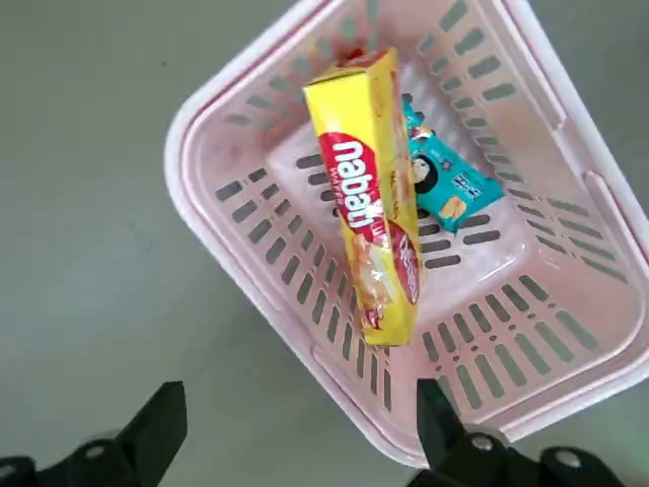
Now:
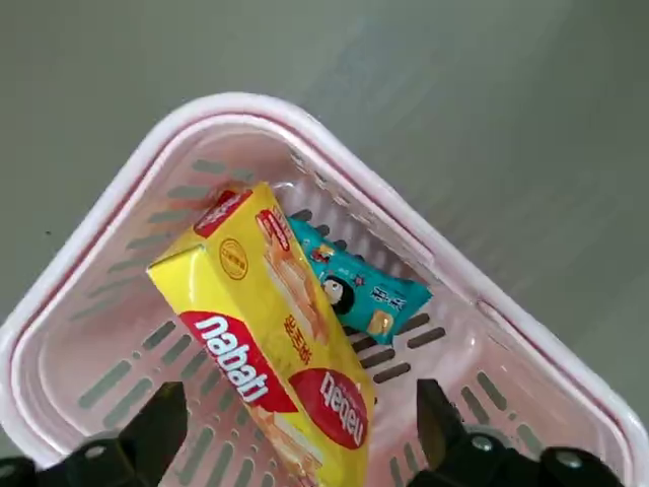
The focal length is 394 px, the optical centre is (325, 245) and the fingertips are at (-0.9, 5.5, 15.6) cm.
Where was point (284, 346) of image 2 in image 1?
[388, 193]
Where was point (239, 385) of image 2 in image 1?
[352, 210]
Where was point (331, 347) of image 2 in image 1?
[409, 217]
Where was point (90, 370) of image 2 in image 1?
[220, 175]
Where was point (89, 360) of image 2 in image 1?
[220, 167]
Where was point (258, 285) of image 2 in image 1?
[385, 130]
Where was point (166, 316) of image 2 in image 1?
[261, 162]
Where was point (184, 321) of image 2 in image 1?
[323, 141]
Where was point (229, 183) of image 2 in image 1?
[364, 41]
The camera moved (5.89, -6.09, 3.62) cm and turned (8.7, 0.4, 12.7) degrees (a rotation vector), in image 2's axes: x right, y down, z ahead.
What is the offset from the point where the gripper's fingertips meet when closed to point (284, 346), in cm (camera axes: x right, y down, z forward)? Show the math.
Match in image 1: (388, 193)
Lens distortion: small
Without the rotation = (388, 193) rotated by (-8.7, -0.4, -12.7) degrees = (378, 241)
Disparity in y = 241 − 346 = -105 px
Pixels from centre = 241 − 245 = -4 px
Depth = (focal length × move down − pixels from centre × move ahead) / disparity = (394 × (-6.09) − (-4) × 3.62) / (-105) = (-2399.46 − (-14.48)) / (-105) = -2384.98 / (-105) = 22.7 cm
Right of the camera = (x − centre x) × depth / focal length = (284 − 325) × 22.7 / 394 = -2.4 cm
Down from the camera = (y − centre y) × depth / focal length = (346 − 245) × 22.7 / 394 = 5.8 cm
Offset = (right, down, depth) − fingertips = (-2.4, 5.8, 22.7) − (-0.9, 5.5, 15.6) = (-1.5, 0.3, 7.1) cm
Between the fingers? no
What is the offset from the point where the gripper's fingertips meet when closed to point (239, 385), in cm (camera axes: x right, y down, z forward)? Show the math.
Match in image 1: (352, 210)
Lens distortion: small
Without the rotation = (352, 210) rotated by (-8.7, -0.4, -12.7) degrees = (347, 265)
Disparity in y = 265 − 385 = -120 px
Pixels from centre = 265 − 245 = 20 px
Depth = (focal length × move down − pixels from centre × move ahead) / disparity = (394 × (-6.09) − 20 × 3.62) / (-120) = (-2399.46 − 72.4) / (-120) = -2471.86 / (-120) = 20.6 cm
Right of the camera = (x − centre x) × depth / focal length = (239 − 325) × 20.6 / 394 = -4.5 cm
Down from the camera = (y − centre y) × depth / focal length = (385 − 245) × 20.6 / 394 = 7.3 cm
Offset = (right, down, depth) − fingertips = (-4.5, 7.3, 20.6) − (-0.9, 5.5, 15.6) = (-3.6, 1.8, 5.0) cm
Between the fingers? no
